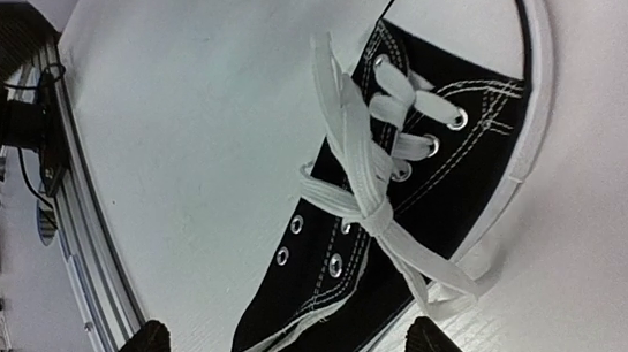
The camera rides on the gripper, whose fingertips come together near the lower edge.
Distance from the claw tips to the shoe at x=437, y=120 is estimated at 4 inches.
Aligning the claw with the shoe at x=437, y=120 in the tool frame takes 2 inches to the right and 1 inch up.
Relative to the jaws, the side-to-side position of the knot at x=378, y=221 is 1 inch to the right.
